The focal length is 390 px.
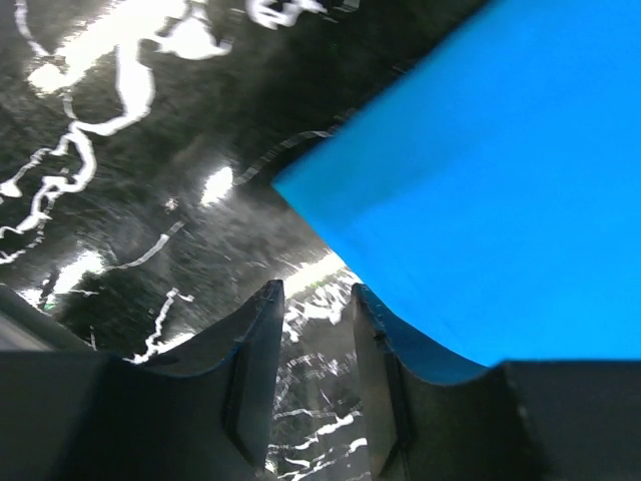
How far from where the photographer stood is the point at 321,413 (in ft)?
0.86

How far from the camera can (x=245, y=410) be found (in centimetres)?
8.7

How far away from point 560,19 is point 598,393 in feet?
0.53

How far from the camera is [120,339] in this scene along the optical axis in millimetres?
208

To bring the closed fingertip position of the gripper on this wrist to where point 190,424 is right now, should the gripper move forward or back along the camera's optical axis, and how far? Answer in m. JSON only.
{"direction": "back", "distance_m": 0.093}

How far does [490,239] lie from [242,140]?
0.13 m

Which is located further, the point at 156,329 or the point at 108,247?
the point at 156,329

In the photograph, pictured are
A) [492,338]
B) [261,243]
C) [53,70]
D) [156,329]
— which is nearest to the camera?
[53,70]

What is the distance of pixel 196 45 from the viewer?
0.14 metres

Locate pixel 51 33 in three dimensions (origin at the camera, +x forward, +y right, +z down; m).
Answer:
(0.131, -0.092, -0.071)

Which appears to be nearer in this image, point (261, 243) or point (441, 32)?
point (441, 32)

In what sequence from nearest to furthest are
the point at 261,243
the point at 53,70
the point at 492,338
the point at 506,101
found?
the point at 53,70 → the point at 506,101 → the point at 261,243 → the point at 492,338

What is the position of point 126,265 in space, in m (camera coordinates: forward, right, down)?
(0.184, -0.092, 0.010)

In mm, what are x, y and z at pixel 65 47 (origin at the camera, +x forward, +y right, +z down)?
(134, -89, -68)

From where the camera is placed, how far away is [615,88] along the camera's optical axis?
16.2cm

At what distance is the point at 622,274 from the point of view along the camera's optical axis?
0.714 ft

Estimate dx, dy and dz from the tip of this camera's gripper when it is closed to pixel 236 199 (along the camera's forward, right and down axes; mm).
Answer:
(22, -35, -39)

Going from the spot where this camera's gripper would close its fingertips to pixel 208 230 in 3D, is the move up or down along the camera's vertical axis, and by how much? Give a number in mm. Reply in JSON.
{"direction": "up", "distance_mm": 25}

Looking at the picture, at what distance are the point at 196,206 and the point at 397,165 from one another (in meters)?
0.09

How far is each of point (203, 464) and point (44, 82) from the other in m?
0.14

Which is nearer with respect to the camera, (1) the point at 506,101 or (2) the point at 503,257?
(1) the point at 506,101

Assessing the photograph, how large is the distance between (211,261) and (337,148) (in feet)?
0.26

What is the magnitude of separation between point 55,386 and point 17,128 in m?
0.16

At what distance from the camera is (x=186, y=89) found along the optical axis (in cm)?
14.5

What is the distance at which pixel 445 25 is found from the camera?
0.14 metres

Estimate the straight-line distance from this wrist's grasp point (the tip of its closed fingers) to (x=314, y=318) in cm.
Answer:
6.9

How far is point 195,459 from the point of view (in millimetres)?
63
